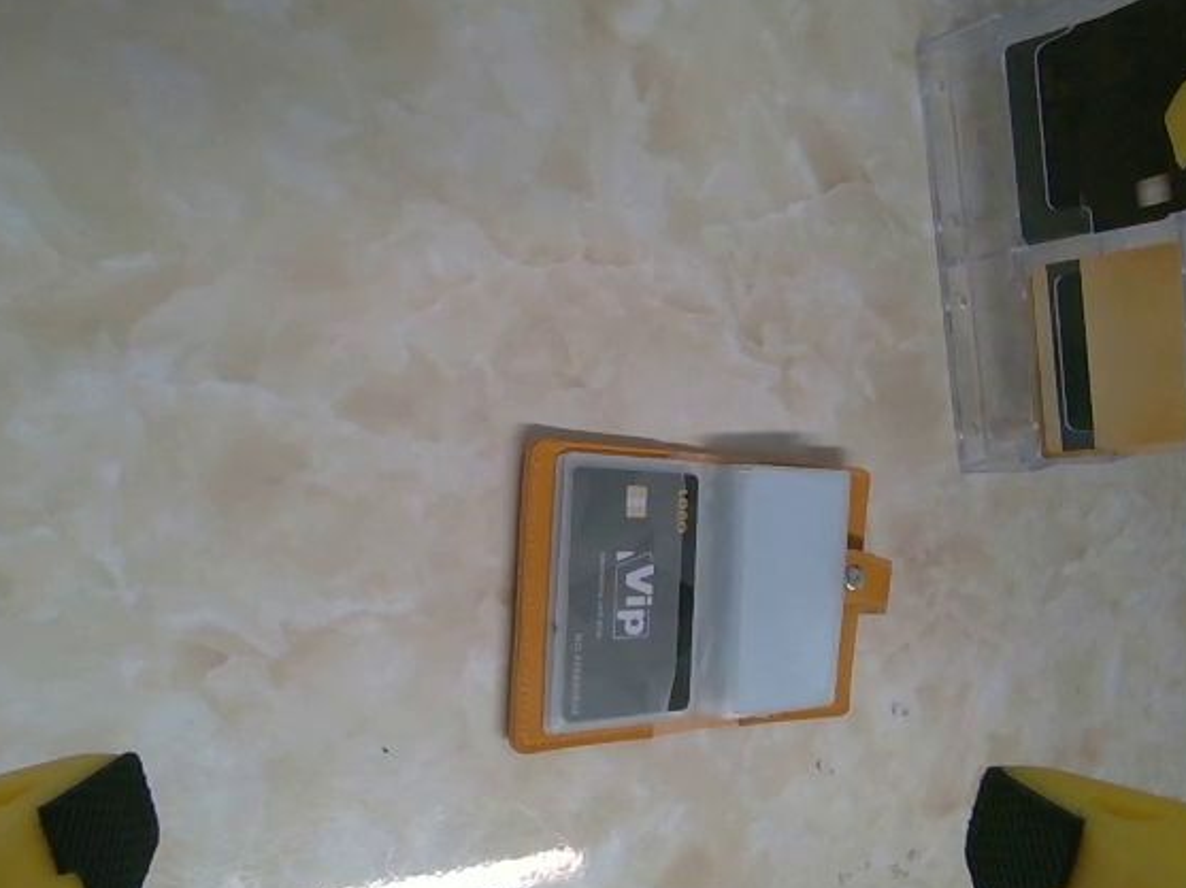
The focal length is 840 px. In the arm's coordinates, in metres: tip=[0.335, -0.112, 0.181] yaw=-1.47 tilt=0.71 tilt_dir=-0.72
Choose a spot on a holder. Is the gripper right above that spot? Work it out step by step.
Holder: pixel (531, 620)
Where the gripper would land: (243, 621)
Gap right in the picture ≈ 0.089 m
Gap up in the picture ≈ -0.005 m
Picture right, in the arm's axes = (cos(yaw), sin(yaw)) = (cos(-1.47), sin(-1.47)) = (0.101, -0.995)
Picture up, in the arm's axes = (-sin(yaw), cos(yaw)) = (0.995, 0.101)
Move = gap right × picture right + gap up × picture up = 0.089 × (0.101, -0.995) + (-0.005) × (0.995, 0.101) = (0.004, -0.089) m
Target = tip + move = (0.335, -0.112) + (0.004, -0.089) = (0.339, -0.201) m
Distance to move = √(0.004² + (-0.089)²) = 0.089 m
Lined up (within 0.02 m)? 0.089 ≥ 0.02, so no
